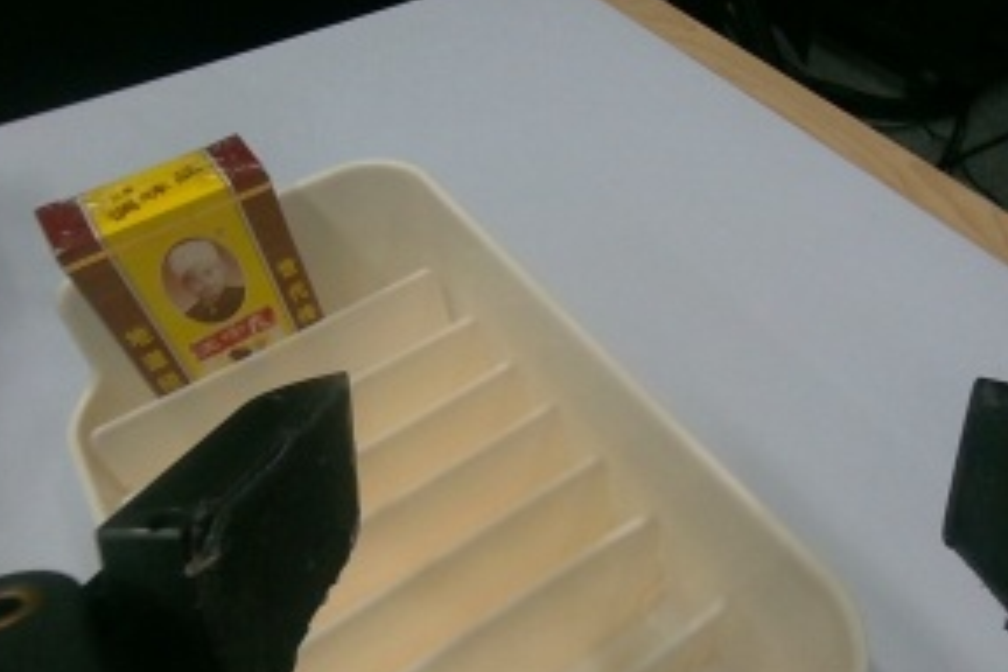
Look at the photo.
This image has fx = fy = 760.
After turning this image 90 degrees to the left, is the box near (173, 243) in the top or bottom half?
bottom
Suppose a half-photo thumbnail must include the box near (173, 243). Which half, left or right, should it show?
left
